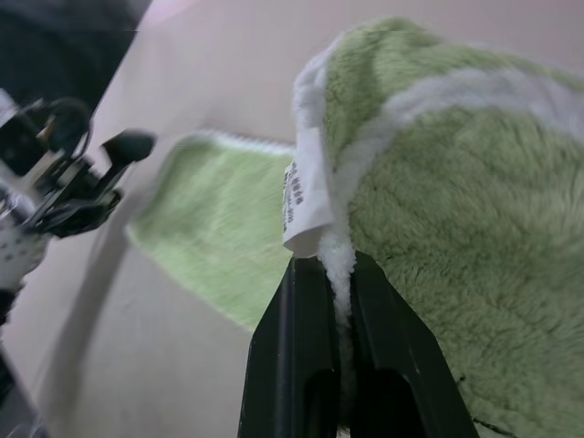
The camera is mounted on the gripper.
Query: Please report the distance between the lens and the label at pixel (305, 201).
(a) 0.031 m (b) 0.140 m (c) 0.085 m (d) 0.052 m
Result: c
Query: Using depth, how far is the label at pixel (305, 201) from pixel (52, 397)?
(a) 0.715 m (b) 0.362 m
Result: b
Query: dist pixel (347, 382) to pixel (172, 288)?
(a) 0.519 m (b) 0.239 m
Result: b
